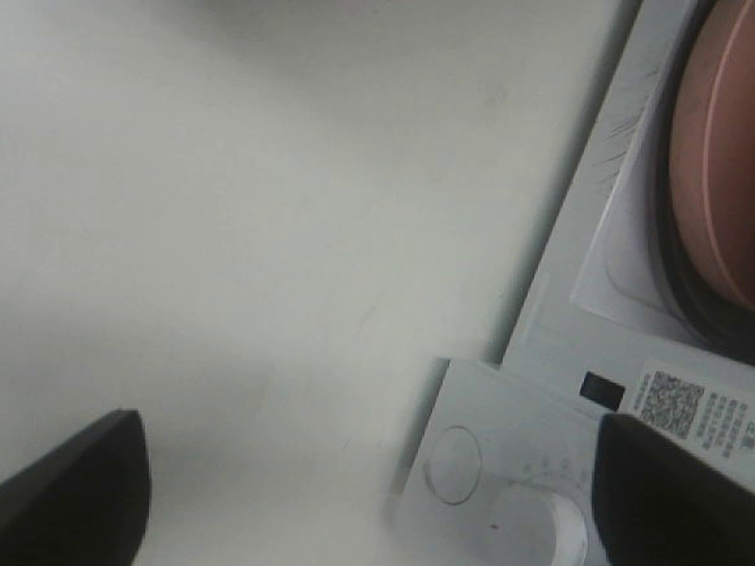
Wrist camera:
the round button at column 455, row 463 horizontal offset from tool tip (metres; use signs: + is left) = -0.04
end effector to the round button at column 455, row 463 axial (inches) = 7
